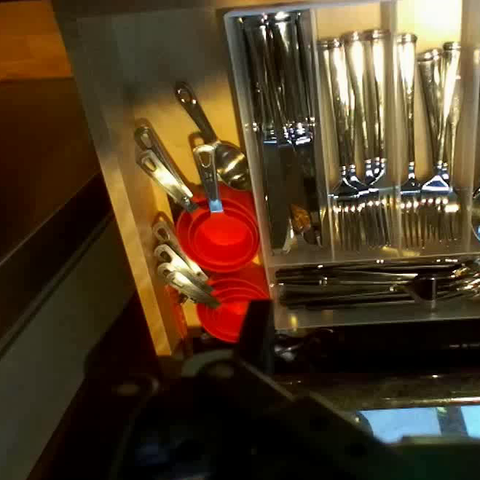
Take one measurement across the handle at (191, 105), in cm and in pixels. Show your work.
Real size ≈ 6.4 cm
Opposite edges: (177, 82), (213, 141)
Apparent size = √((213 − 177)² + (141 − 82)²) = 69 px
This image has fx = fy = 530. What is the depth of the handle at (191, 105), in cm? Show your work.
Distance = focal length × real size ÷ apparent size = 530 × 6.4 ÷ 69 = 49.2 cm
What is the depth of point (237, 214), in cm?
55.2
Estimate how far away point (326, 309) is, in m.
0.614
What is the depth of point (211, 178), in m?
0.542
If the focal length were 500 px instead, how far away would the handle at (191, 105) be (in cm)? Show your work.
Distance = focal length × real size ÷ apparent size = 500 × 6.4 ÷ 69 = 46.4 cm
